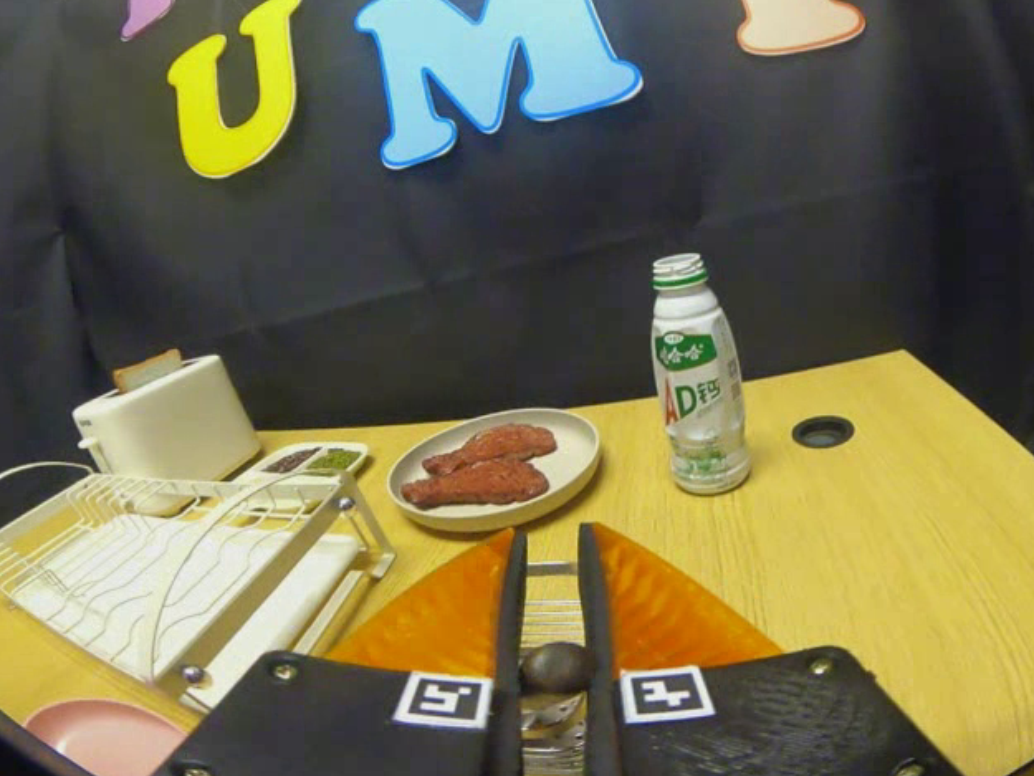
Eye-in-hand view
**Question:** Quick check: width of the small white bottle? Reply in plain English.
**Answer:** About 5.7 cm.

